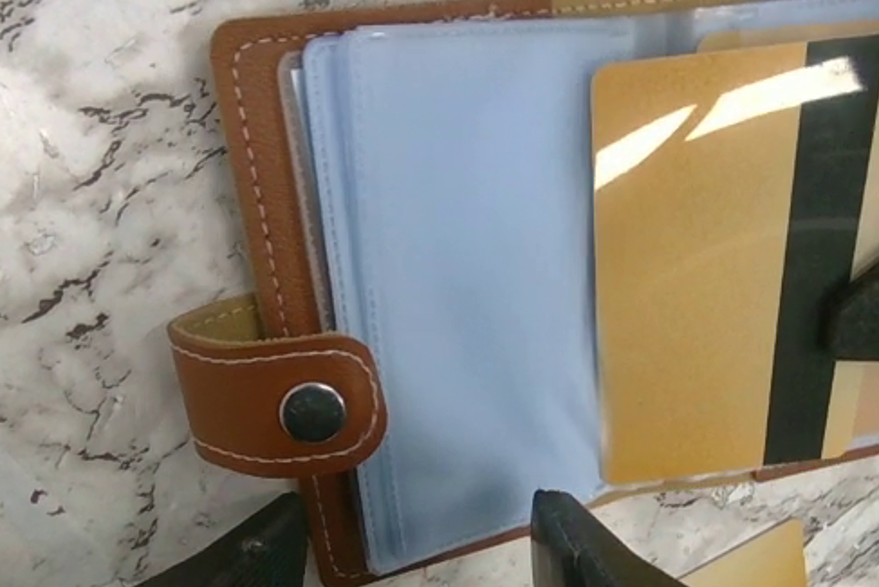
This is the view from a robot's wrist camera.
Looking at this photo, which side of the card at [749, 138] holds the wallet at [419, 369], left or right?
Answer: Left
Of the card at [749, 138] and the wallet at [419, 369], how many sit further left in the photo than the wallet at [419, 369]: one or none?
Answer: None
